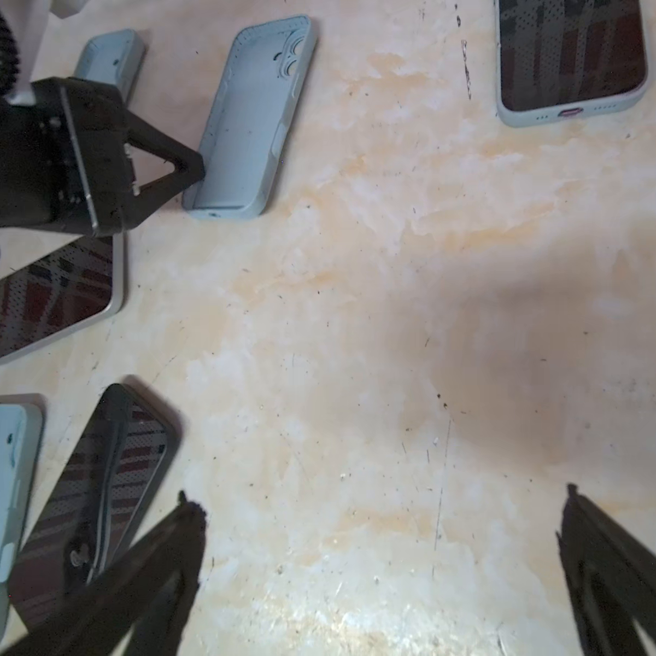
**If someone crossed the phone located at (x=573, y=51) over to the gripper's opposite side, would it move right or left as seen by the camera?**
left

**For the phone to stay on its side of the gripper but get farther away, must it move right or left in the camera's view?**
right

